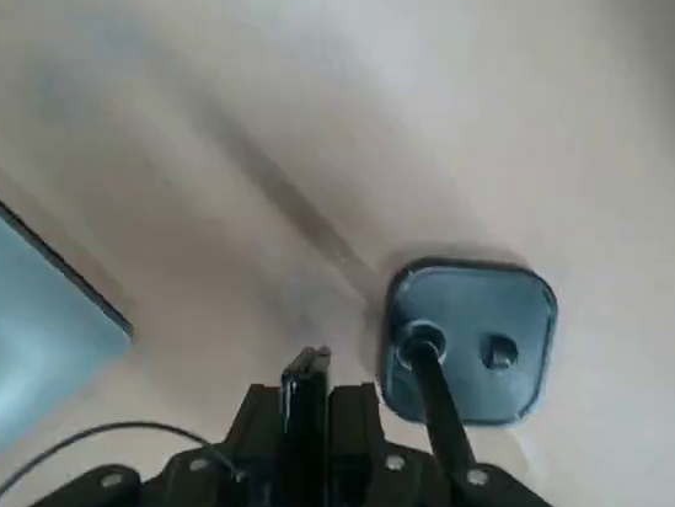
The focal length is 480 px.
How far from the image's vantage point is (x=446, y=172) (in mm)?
320

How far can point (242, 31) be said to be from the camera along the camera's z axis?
11.51 inches

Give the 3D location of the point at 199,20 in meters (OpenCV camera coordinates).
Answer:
(-0.084, -0.142, 0.290)

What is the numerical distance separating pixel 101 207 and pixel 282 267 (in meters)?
0.131

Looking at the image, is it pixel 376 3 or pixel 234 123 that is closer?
pixel 376 3

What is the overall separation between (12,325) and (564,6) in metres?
0.432

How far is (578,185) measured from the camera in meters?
0.322

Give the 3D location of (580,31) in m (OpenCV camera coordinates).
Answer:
(0.150, -0.137, 0.291)

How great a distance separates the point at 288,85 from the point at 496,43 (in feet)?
0.432

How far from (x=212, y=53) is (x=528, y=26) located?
7.69 inches

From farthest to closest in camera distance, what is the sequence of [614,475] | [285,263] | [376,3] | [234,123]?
1. [614,475]
2. [285,263]
3. [234,123]
4. [376,3]

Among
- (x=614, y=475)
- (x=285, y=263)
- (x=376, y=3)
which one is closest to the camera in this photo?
(x=376, y=3)

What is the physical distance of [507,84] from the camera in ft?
0.987

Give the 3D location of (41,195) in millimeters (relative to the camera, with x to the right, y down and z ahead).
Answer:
(-203, -40, 327)

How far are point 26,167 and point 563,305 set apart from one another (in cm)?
39.2

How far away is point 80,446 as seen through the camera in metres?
0.398

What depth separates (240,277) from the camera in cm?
34.6

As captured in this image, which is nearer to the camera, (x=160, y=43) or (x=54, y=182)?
(x=160, y=43)

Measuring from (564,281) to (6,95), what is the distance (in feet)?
1.310

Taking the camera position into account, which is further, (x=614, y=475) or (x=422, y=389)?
(x=614, y=475)

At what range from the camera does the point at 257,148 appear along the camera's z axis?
12.44 inches

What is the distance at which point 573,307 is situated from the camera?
0.353 m

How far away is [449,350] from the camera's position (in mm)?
346
